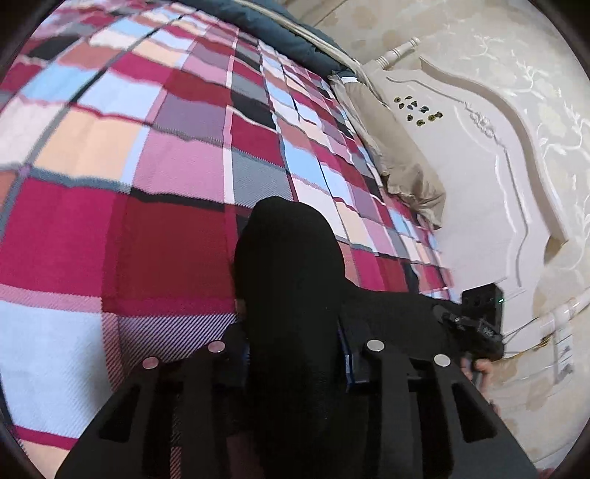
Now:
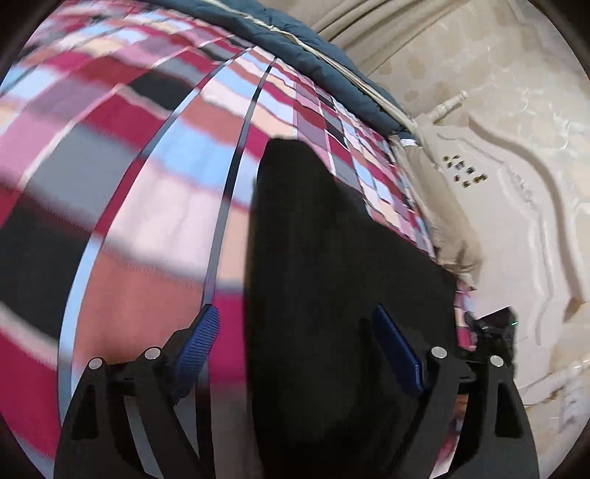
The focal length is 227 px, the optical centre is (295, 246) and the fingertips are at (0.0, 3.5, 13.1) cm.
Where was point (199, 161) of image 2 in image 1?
[58, 86]
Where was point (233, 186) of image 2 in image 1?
[79, 96]
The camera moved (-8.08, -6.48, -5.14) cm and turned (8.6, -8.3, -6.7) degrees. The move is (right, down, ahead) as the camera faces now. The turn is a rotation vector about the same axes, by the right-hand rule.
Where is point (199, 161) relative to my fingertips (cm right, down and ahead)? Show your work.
In image 1: (58, 86)
Lens distortion: too large to triangulate
Estimated depth ≈ 15.1 cm
Right of the camera ≈ -7.2 cm
Down from the camera ≈ -6.4 cm
Offset = (right, down, depth) - fingertips = (-7.2, -6.4, 15.1) - (0.0, 3.5, 13.1) = (-7.2, -9.9, 2.0) cm
Would the fingertips close on that exact spot? no
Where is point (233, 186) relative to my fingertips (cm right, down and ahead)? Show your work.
In image 1: (79, 96)
Lens distortion: too large to triangulate
Estimated depth ≈ 16.5 cm
Right of the camera ≈ -4.8 cm
Down from the camera ≈ -4.6 cm
Offset = (right, down, depth) - fingertips = (-4.8, -4.6, 16.5) - (0.0, 3.5, 13.1) = (-4.8, -8.1, 3.4) cm
Would the fingertips close on that exact spot? no
